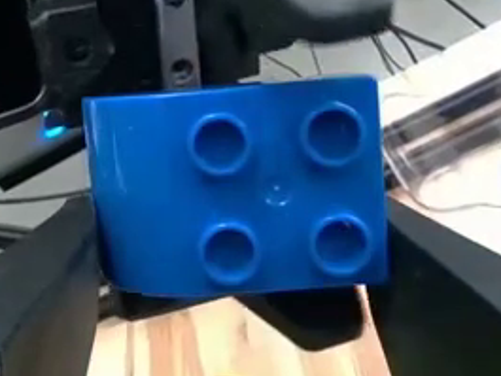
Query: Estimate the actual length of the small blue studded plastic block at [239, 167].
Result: about 4.5 cm
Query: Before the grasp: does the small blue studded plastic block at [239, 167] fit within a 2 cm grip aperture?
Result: no
